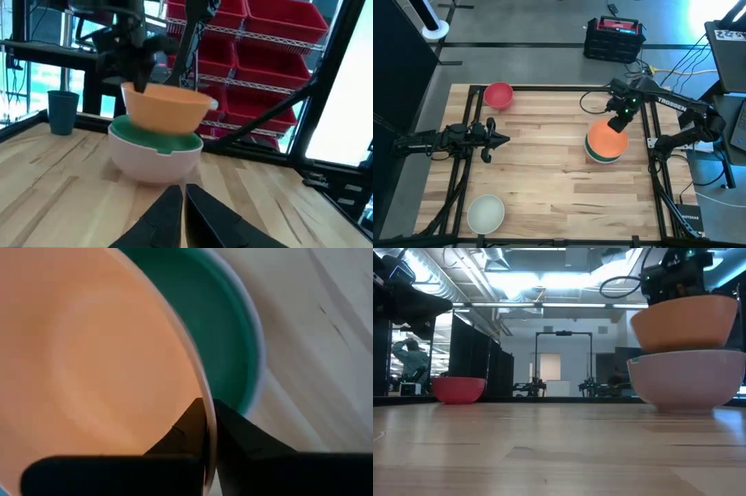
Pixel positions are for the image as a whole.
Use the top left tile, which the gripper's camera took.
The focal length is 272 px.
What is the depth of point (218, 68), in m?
1.038
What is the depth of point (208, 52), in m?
1.128
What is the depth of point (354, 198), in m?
0.727
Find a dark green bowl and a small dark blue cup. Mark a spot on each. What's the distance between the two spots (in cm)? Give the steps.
Dark green bowl: at (156, 138), depth ~ 48.0 cm
Small dark blue cup: at (63, 113), depth ~ 68.5 cm
Difference in the image plane ~ 24.7 cm
Depth difference = 68.5 - 48.0 = 20.5 cm
Total distance = sqrt(difference in the image plane**2 + depth difference**2) = sqrt(24.7**2 + 20.5**2) = 32.1 cm
